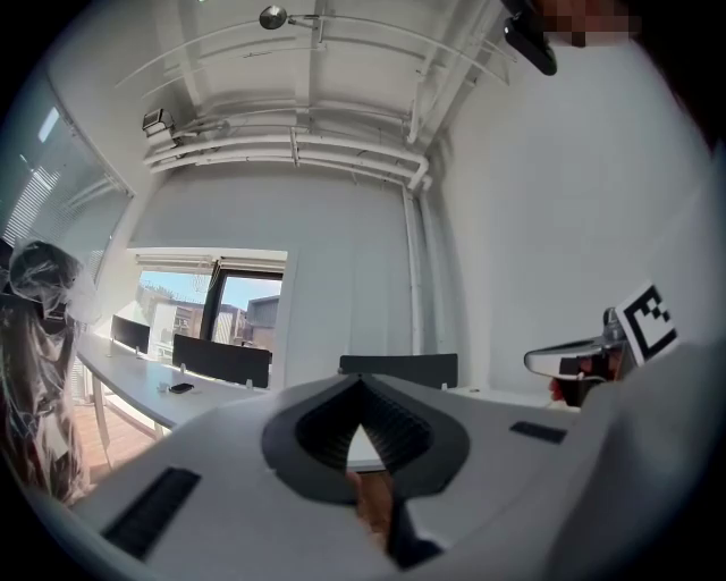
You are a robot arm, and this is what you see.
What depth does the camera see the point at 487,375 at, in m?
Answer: About 1.058 m
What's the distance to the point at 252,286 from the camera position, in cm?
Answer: About 146.9 cm
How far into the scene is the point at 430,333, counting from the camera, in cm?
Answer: About 137.5 cm
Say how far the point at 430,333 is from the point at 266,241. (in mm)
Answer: About 1605 mm
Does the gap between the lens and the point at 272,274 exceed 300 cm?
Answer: No
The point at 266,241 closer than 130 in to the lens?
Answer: Yes
